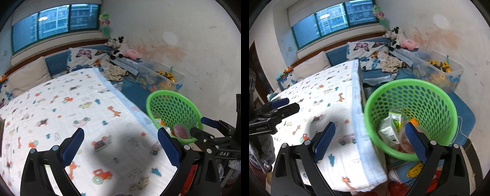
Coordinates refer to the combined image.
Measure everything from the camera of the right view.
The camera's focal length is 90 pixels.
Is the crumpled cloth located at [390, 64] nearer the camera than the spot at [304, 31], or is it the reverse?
The crumpled cloth located at [390, 64].

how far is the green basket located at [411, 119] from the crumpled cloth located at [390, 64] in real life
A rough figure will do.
801 mm.

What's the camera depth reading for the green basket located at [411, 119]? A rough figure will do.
405 mm.

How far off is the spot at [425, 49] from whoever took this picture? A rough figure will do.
816 mm.

